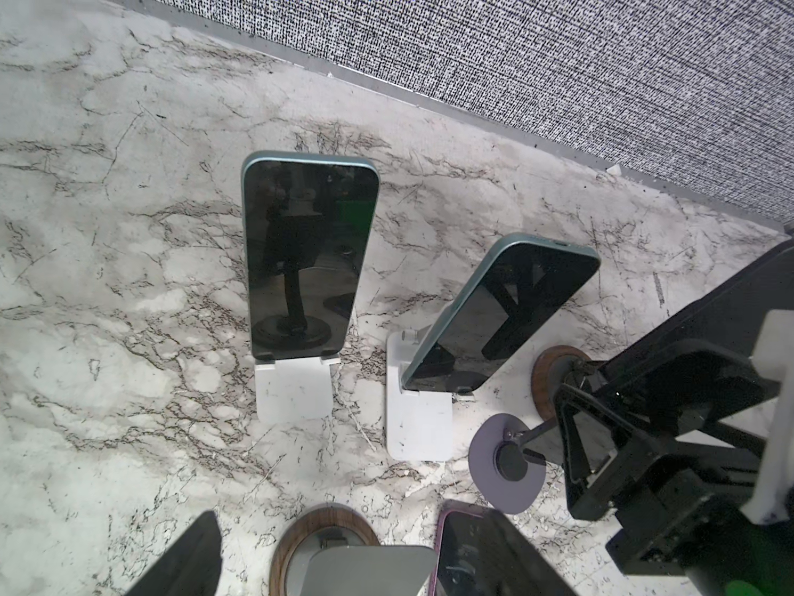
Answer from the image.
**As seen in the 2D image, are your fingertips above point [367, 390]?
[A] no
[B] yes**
[A]

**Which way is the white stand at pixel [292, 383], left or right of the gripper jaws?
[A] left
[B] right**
[A]

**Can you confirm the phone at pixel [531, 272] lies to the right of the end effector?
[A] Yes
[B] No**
[A]

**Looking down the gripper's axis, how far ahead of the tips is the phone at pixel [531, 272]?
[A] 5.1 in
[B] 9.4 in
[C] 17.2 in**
[A]

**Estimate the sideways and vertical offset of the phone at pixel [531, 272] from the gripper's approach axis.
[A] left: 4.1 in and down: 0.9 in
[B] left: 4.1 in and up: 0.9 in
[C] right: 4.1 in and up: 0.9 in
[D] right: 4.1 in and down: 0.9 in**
[C]

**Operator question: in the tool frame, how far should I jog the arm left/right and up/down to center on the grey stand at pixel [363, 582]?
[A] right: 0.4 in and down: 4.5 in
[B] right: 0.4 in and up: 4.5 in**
[A]

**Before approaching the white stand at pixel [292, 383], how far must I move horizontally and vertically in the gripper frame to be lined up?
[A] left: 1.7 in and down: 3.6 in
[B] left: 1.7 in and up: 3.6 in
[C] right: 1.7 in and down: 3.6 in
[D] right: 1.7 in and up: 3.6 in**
[A]

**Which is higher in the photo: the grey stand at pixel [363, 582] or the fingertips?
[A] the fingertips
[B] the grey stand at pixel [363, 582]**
[A]

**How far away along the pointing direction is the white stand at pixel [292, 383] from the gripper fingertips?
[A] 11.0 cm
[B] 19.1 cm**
[B]

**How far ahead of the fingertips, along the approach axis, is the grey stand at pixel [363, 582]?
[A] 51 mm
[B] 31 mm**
[A]

